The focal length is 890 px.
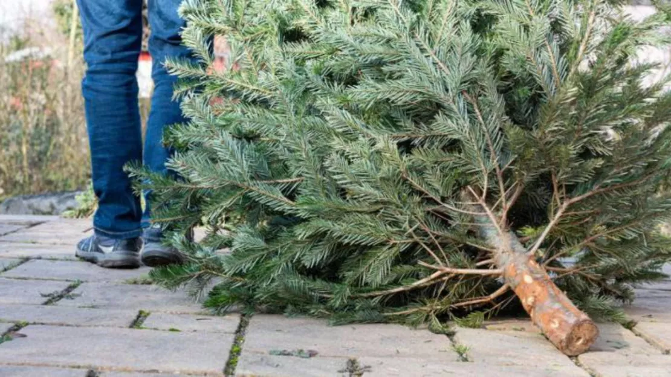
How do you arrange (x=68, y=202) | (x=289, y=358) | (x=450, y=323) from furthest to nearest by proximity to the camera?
1. (x=68, y=202)
2. (x=450, y=323)
3. (x=289, y=358)

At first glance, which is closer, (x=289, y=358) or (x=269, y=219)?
(x=289, y=358)

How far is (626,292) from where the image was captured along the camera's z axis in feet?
10.2

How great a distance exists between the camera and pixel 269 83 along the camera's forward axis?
2982mm

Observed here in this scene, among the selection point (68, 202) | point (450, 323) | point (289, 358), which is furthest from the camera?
point (68, 202)

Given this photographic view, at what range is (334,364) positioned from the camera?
2.31m

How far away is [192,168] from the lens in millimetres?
2959

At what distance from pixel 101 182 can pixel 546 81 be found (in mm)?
1937

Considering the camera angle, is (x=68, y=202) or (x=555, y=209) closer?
(x=555, y=209)

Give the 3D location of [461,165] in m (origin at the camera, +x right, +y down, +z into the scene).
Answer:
(0.38, -0.07, 2.66)

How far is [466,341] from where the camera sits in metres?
2.59

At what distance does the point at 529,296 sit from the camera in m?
2.62

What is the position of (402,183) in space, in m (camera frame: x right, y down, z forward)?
(0.20, -0.01, 2.68)

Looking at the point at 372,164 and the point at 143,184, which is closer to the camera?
the point at 372,164

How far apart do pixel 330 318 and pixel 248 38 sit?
3.44 ft

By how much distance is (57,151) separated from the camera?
791cm

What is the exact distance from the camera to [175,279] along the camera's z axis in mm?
2988

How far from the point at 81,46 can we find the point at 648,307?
6.91m

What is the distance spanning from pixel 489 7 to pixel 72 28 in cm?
686

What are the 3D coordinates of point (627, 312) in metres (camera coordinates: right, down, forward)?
(1.03, 0.43, 3.13)

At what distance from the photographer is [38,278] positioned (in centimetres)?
339

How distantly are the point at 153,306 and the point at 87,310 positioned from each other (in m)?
0.22

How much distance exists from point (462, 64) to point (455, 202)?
1.42ft
